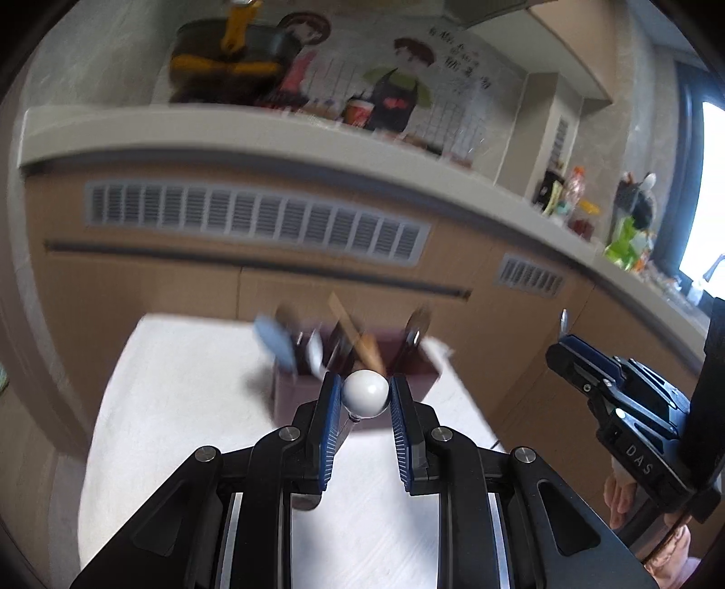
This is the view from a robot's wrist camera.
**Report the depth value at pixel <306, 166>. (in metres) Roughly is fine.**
0.34 metres.

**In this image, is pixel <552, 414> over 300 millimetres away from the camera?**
Yes.

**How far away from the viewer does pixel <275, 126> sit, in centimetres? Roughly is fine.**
28 centimetres.

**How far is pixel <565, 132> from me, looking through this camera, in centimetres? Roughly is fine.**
74 centimetres.

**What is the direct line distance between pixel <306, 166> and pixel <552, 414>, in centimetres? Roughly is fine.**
91 centimetres.

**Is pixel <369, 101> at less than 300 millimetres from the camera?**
No.

